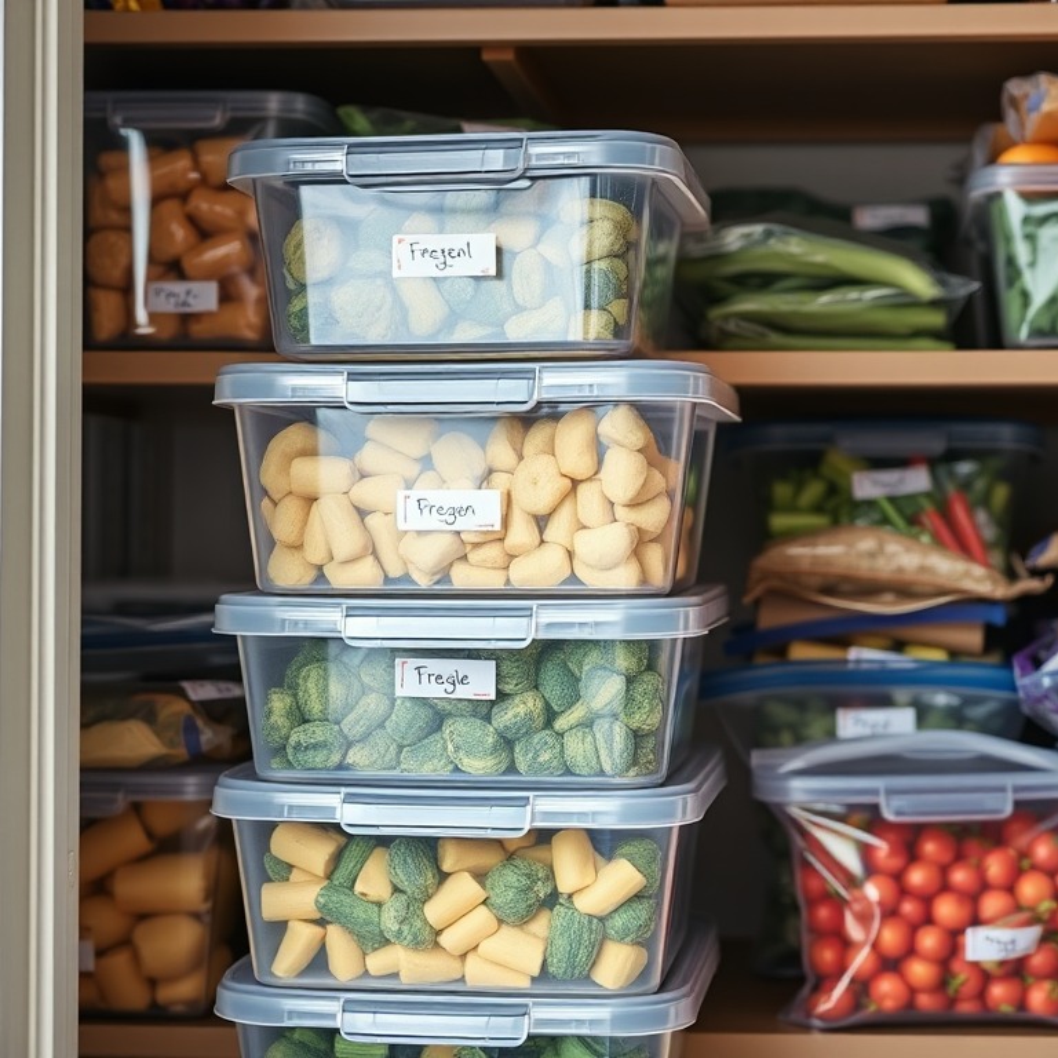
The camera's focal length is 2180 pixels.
What does the translucent plastic bin located at 474,475 measure lengthwise?

Maybe 0.27 meters.

how long is the thing, the plastic container lid located at 475,386

About 0.30 meters, I think.

How far is the bag of tomatoes located at 951,878 away from the plastic container lid located at 475,386?

It's about 0.44 meters.

